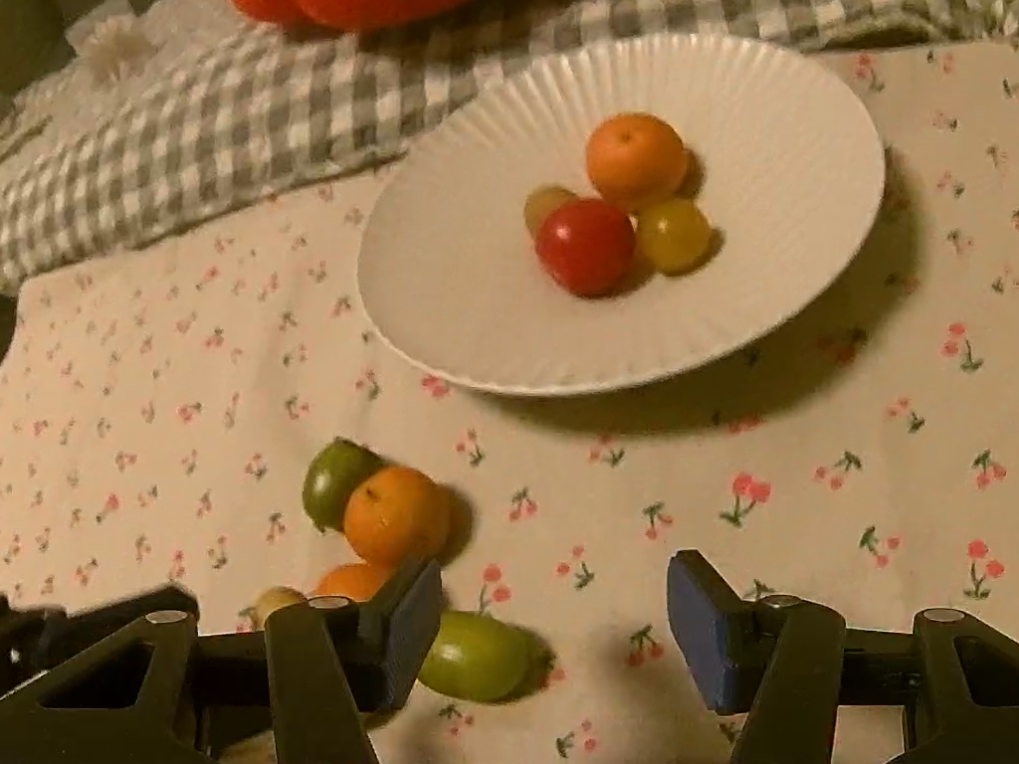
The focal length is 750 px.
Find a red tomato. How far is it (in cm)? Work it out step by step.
Position in the image: (586, 246)
Endpoints: (535, 248), (635, 248)
Apparent span = 635 - 535 = 100 px
True span ~ 3.8 cm
Distance from the camera = focal length * true span / apparent span = 750 * 3.8 / 100 = 28.5 cm
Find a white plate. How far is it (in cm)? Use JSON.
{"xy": [804, 100], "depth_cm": 27.8}
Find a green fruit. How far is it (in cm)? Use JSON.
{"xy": [476, 656], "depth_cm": 20.2}
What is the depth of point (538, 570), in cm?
23.3
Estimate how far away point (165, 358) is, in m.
0.378
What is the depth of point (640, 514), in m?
0.232
